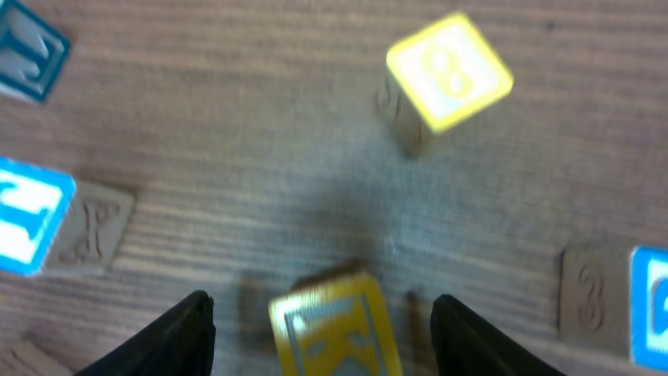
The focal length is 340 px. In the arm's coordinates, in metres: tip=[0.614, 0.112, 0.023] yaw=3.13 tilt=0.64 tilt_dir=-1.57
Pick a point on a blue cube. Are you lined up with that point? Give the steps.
Blue cube: at (33, 45)
Spot straight below the gripper: (330, 311)
Gap right in the image ~ -0.117 m
Gap up in the image ~ 0.097 m
Image right, in the arm's axes = (cos(yaw), sin(yaw)) = (cos(3.13), sin(3.13)) = (-1.000, 0.012)
Image up, in the arm's axes = (-sin(yaw), cos(yaw)) = (-0.012, -1.000)
Move = gap right * image right + gap up * image up = -0.117 * (-1.000, 0.012) + 0.097 * (-0.012, -1.000) = (0.116, -0.098) m
Goal = tip + move = (0.614, 0.112) + (0.116, -0.098) = (0.730, 0.014) m
Distance to move = sqrt(0.116**2 + (-0.098)**2) = 0.152 m
Lined up (within 0.02 m)? 0.152 >= 0.02, so no
